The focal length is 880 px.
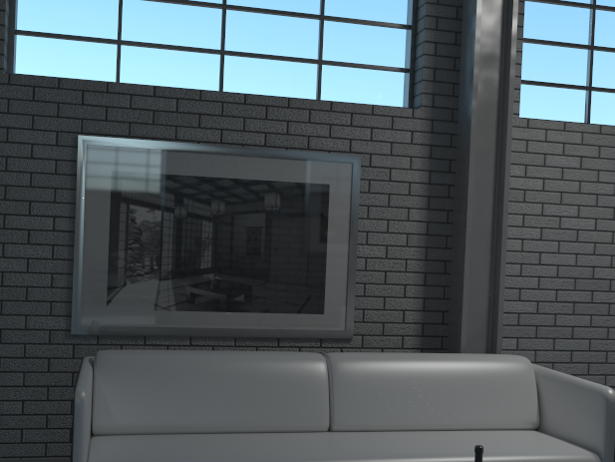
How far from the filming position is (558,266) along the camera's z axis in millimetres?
5142

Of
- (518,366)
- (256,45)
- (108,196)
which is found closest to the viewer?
(518,366)

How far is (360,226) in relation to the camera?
4.89 metres

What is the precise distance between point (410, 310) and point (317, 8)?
1.78m

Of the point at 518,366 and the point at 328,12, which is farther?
the point at 328,12

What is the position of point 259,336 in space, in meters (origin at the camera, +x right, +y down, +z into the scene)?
(-0.26, 0.57, 4.75)

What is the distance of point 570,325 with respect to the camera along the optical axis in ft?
16.9

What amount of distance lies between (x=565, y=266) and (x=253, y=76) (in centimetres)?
212

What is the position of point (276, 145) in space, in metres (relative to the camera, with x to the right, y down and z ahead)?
(-0.16, -0.46, 4.79)

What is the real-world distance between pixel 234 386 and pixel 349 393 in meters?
0.53

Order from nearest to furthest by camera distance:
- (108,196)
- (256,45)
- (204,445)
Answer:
(204,445), (108,196), (256,45)

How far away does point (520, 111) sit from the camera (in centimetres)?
531

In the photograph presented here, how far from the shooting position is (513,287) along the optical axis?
5.08 meters

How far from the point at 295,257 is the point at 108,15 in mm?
1627

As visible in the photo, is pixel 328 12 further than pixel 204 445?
Yes

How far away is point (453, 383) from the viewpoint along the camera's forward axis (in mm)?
4177

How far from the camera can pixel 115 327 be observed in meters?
4.59

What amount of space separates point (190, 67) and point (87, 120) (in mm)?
663

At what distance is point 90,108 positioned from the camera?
4.59 meters

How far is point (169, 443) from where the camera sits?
364cm

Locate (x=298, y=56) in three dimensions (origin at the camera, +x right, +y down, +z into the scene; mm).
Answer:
(-48, -979, 5022)

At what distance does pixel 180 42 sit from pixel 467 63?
1.56 metres

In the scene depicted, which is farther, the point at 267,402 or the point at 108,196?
the point at 108,196
